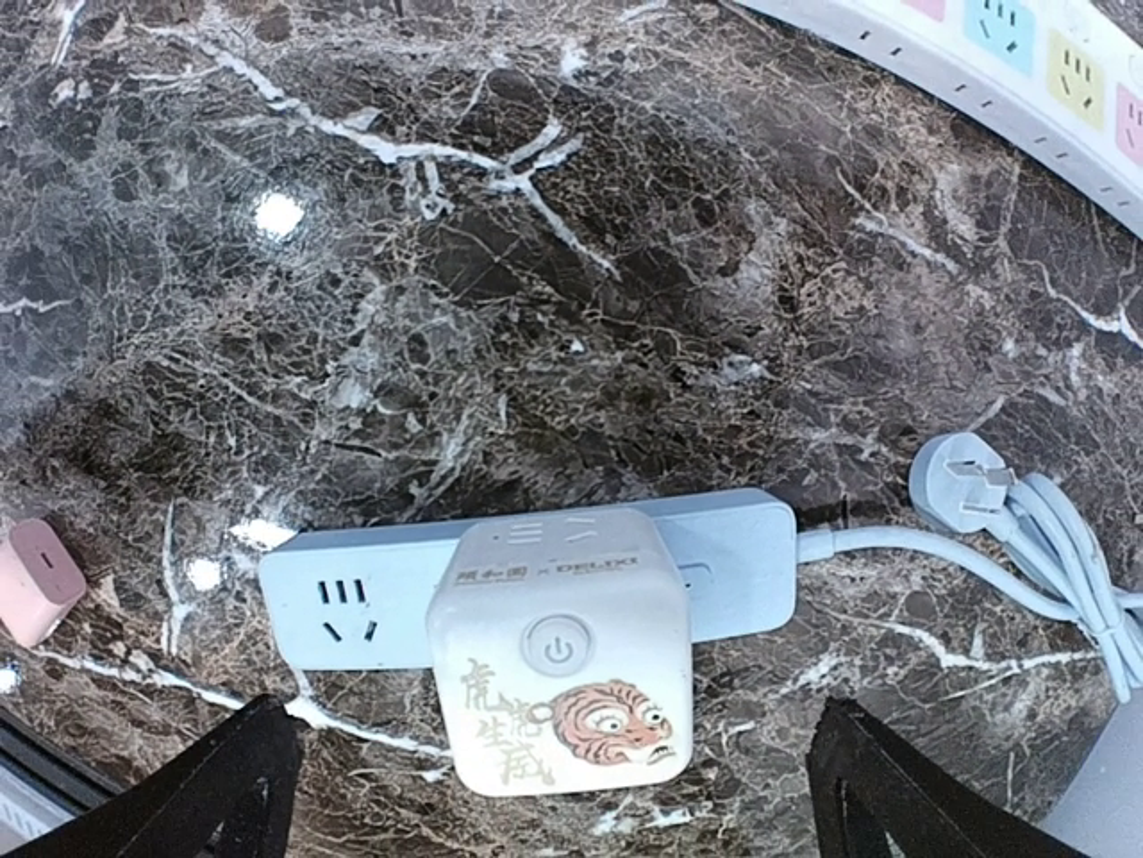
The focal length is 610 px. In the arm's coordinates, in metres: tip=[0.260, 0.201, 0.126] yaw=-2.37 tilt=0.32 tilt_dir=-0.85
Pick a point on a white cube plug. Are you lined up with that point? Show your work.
White cube plug: at (558, 653)
Spot straight below the gripper: (555, 665)
Offset right in the picture ≈ 0.000 m
Offset up in the picture ≈ 0.003 m
Picture right, in the arm's axes = (cos(yaw), sin(yaw)) = (cos(-2.37), sin(-2.37)) = (-0.717, -0.697)
Picture up, in the arm's axes = (-sin(yaw), cos(yaw)) = (0.697, -0.717)
Move = offset right · picture right + offset up · picture up = 0.000 · (-0.717, -0.697) + 0.003 · (0.697, -0.717) = (0.002, -0.002) m
New position = tip + move = (0.260, 0.201) + (0.002, -0.002) = (0.262, 0.199) m
Length of the move = √(0.002² + (-0.002)²) = 0.003 m
Lined up (within 0.02 m)? 0.003 < 0.02, so yes
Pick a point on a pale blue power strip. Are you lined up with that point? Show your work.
Pale blue power strip: at (349, 599)
Spot straight below the gripper: (555, 665)
Offset right in the picture ≈ -0.066 m
Offset up in the picture ≈ -0.012 m, after correcting for the viewing angle (in raw pixels, the point is above the landing spot)
Picture right, in the arm's axes = (cos(yaw), sin(yaw)) = (cos(-2.37), sin(-2.37)) = (-0.717, -0.697)
Picture up, in the arm's axes = (-sin(yaw), cos(yaw)) = (0.697, -0.717)
Move = offset right · picture right + offset up · picture up = -0.066 · (-0.717, -0.697) + (-0.012) · (0.697, -0.717) = (0.039, 0.055) m
New position = tip + move = (0.260, 0.201) + (0.039, 0.055) = (0.299, 0.256) m
Length of the move = √(0.039² + 0.055²) = 0.067 m
Lined up (within 0.02 m)? 0.067 ≥ 0.02, so no
